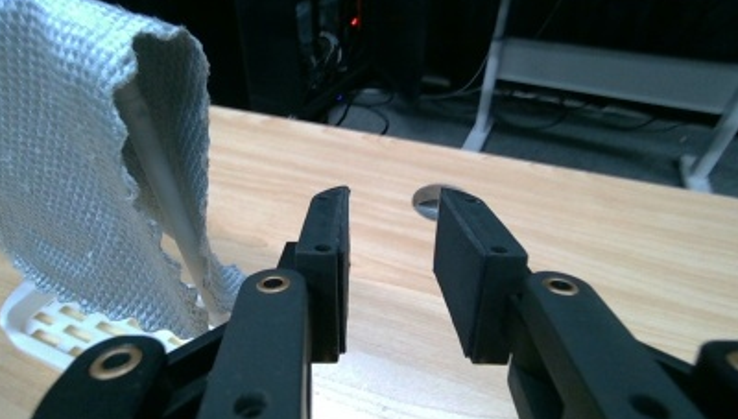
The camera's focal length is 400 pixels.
Going straight from the spot at column 733, row 323 to the rack near column 54, row 323 covers 0.405m.
The estimated depth of the rack near column 54, row 323 from the camera is 0.232m.
The depth at the spot at column 733, row 323 is 0.242m.
The real-world distance between the spot at column 471, row 205 and the spot at column 456, row 26 is approximately 1.852m.
In this photo, of the spot at column 52, row 325 and the spot at column 689, row 15, the more distant one is the spot at column 689, row 15.
Measured from the camera, the spot at column 456, row 26 is 1.736m away.
The depth at the spot at column 471, row 205 is 0.099m.
As the crow flies, the spot at column 52, row 325 to the spot at column 689, row 15 is 1.893m.
